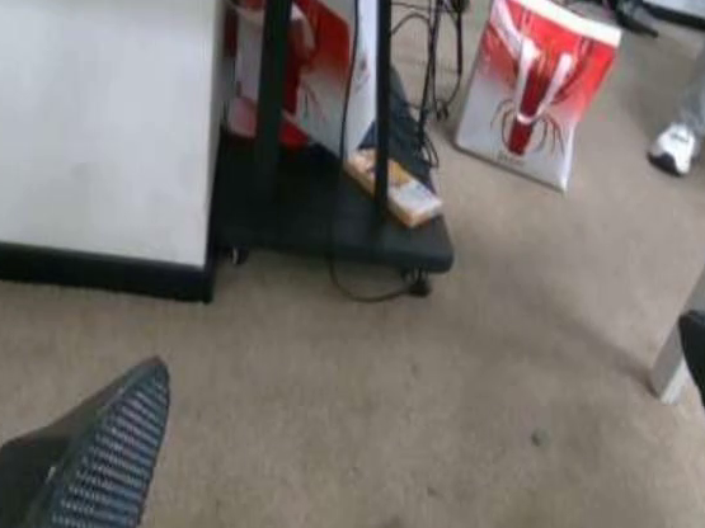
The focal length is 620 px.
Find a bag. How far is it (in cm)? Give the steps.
Pixel: (544, 61)
Endpoints: (475, 63), (587, 104)
Apparent span = √((587 − 475)² + (104 − 63)²) = 119 px
Actual span ≈ 26.9 cm
Depth = focal length × actual span / apparent span = 620 × 26.9 / 119 = 140.2 cm
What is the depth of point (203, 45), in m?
0.79
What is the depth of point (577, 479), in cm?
91.8
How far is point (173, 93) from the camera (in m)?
0.82
